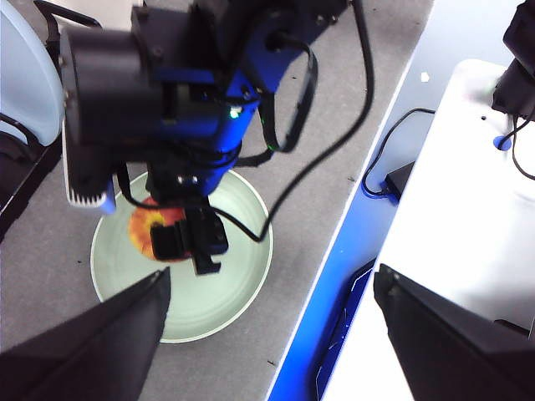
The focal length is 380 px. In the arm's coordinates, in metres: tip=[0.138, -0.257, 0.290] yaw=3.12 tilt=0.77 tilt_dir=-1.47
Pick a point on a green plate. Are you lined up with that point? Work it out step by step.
Green plate: at (206, 302)
Going straight down, the gripper lands at: (305, 334)
Gap right in the picture: about -0.105 m
Gap up in the picture: about 0.033 m
Picture right, in the arm's axes = (cos(yaw), sin(yaw)) = (cos(3.12), sin(3.12)) = (-1.000, 0.022)
Picture up, in the arm's axes = (-sin(yaw), cos(yaw)) = (-0.022, -1.000)
Move = gap right * picture right + gap up * picture up = -0.105 * (-1.000, 0.022) + 0.033 * (-0.022, -1.000) = (0.104, -0.035) m
New position = tip + move = (0.138, -0.257) + (0.104, -0.035) = (0.242, -0.292) m
Distance to move = sqrt(0.104^2 + (-0.035)^2) = 0.110 m
Lined up (within 0.02 m)? 0.110 >= 0.02, so no
